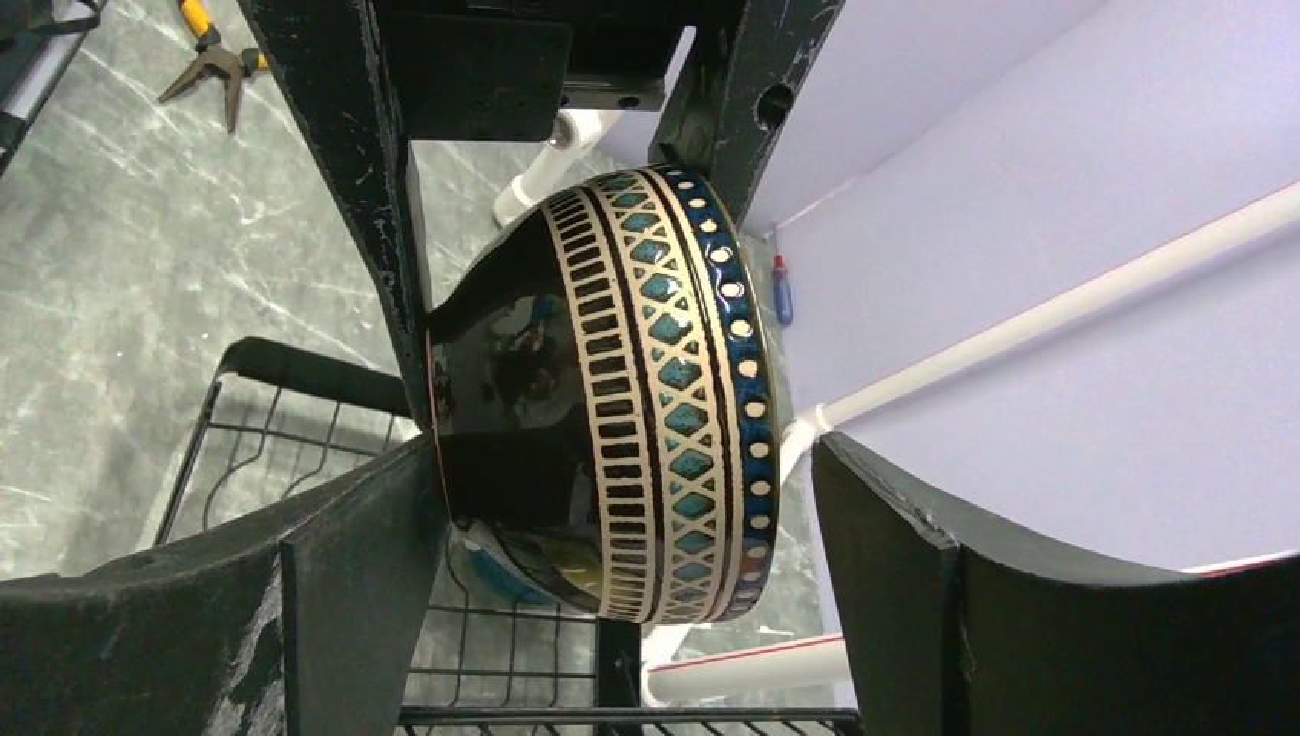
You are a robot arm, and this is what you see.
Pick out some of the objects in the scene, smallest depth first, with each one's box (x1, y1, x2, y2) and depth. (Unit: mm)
1. white pipe frame: [641, 552, 1297, 707]; 363 mm
2. black wire dish rack: [155, 339, 862, 736]; 422 mm
3. white pipe frame: [779, 182, 1300, 485]; 533 mm
4. blue screwdriver: [768, 227, 794, 327]; 879 mm

